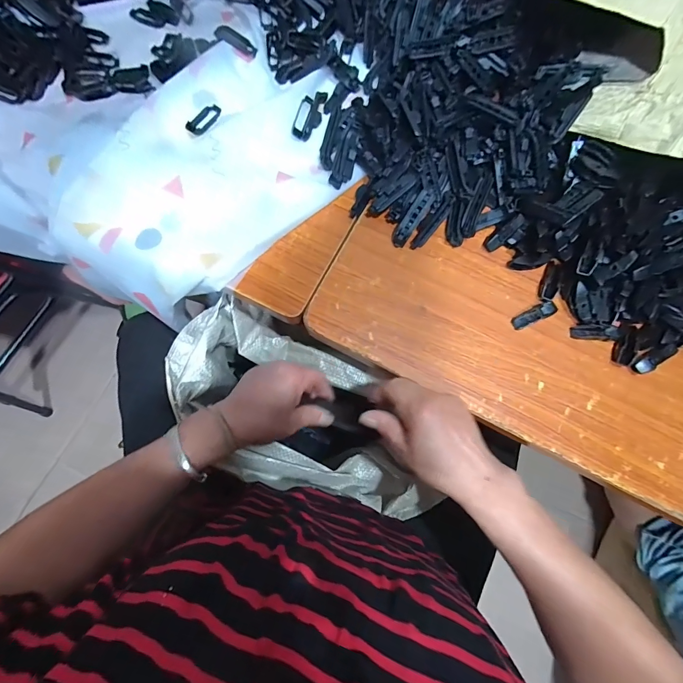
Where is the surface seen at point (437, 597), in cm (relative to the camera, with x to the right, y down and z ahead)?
(6.6, 17.5, 24.2)

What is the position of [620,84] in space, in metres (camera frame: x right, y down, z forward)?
(0.309, -0.285, 0.392)

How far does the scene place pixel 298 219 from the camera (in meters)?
0.44

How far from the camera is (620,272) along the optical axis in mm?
403

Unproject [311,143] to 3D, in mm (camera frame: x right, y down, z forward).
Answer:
(-40, -261, 468)

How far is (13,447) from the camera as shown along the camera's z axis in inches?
43.28

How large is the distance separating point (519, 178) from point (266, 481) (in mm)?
482

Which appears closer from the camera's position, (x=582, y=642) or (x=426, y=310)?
(x=582, y=642)

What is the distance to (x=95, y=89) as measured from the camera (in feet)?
1.58

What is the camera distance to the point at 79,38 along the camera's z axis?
0.49m

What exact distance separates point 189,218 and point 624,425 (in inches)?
21.59

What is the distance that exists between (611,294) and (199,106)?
0.55 m

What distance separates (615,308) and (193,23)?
2.246 ft

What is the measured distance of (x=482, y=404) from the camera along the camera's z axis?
395 mm

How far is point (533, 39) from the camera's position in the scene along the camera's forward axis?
42.7 centimetres

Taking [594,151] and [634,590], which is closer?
[594,151]

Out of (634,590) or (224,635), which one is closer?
(224,635)

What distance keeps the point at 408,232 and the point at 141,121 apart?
1.142 ft

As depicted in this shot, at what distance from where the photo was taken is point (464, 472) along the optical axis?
302 millimetres

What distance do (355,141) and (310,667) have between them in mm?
500

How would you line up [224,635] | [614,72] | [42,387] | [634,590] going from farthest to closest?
1. [42,387]
2. [634,590]
3. [614,72]
4. [224,635]

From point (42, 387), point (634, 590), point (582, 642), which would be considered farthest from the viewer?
point (42, 387)

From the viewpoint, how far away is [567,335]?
412mm
